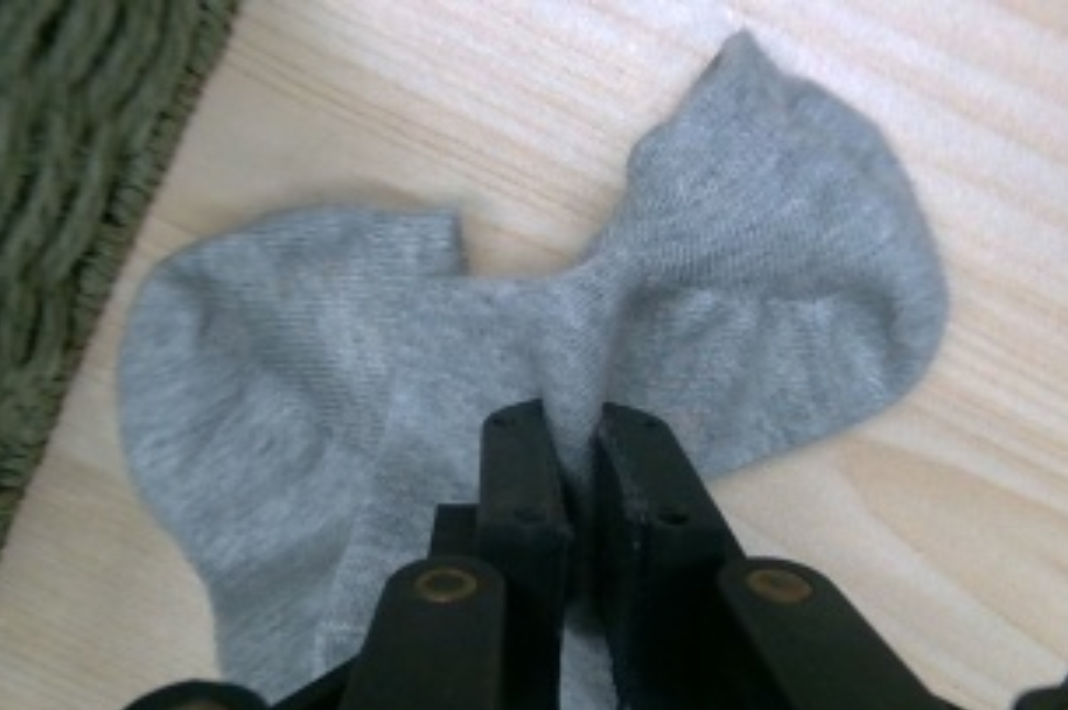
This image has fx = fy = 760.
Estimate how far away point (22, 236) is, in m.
0.11
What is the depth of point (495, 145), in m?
0.13
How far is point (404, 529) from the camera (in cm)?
11.2
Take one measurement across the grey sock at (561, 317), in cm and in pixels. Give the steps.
True size: about 12.5 cm
Opposite edges: (157, 510), (891, 161)
Size in the image = sqrt((891 - 157)^2 + (510 - 161)^2) = 813 px
